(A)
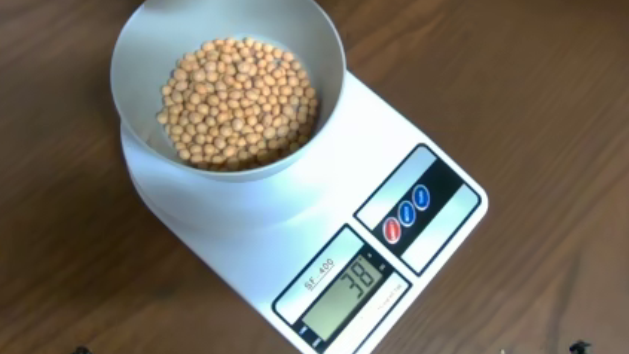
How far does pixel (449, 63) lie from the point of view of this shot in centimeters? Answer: 35.7
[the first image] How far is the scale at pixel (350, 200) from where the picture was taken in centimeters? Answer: 29.6
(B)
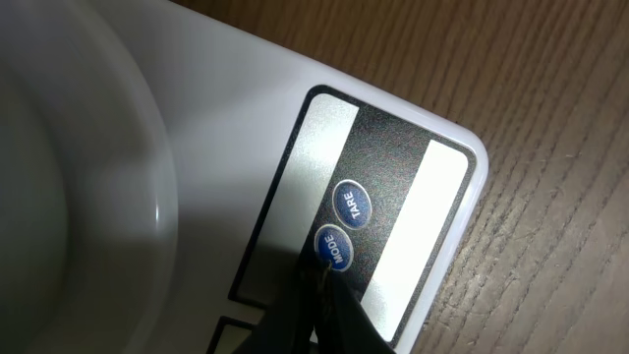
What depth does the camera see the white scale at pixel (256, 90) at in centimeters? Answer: 9.0
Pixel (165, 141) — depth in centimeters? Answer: 8.4
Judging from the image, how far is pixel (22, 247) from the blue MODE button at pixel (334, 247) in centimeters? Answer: 8.1
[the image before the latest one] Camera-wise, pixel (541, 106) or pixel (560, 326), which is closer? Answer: pixel (560, 326)
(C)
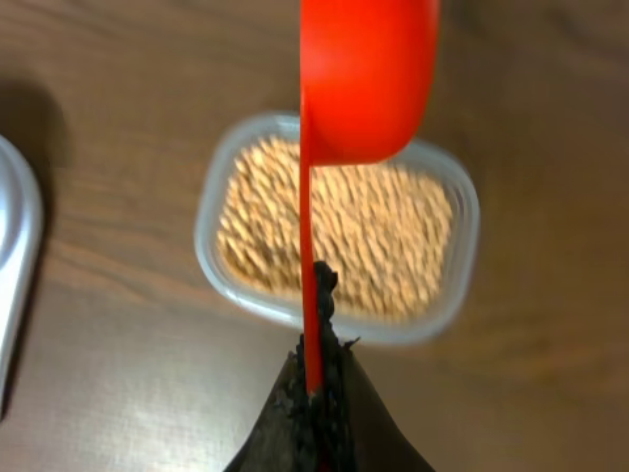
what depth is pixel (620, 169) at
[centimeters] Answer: 32.0
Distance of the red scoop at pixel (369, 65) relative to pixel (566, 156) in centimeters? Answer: 29.7
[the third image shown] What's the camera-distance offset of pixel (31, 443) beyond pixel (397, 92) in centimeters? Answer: 22.0
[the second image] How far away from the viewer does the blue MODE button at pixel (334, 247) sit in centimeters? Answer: 9.7
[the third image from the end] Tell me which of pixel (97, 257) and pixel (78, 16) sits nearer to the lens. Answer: pixel (97, 257)
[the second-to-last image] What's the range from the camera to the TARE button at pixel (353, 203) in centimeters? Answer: 9.6
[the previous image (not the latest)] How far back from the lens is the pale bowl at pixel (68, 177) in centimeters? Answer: 7.8
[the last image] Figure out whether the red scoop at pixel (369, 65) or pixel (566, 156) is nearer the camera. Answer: red scoop at pixel (369, 65)
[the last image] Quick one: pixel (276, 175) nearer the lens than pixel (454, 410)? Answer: Yes.
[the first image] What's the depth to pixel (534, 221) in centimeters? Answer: 31.8
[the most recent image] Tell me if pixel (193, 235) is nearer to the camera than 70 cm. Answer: Yes.
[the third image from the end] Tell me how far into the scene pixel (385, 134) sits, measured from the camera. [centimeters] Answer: 31.2
